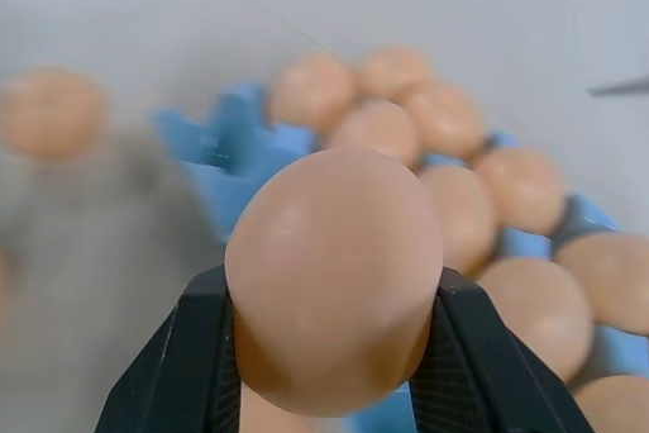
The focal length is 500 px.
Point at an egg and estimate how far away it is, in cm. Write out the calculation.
Position in the image: (332, 276)
Endpoints: (323, 151), (349, 412)
Size in pixels = sqrt((349 - 323)**2 + (412 - 151)**2) = 262 px
True size ~ 4.2 cm
Depth = focal length * true size / size in pixels = 500 * 4.2 / 262 = 8.0 cm
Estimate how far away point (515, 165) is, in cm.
21.5
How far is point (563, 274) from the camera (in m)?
0.179
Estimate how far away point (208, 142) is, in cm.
24.3
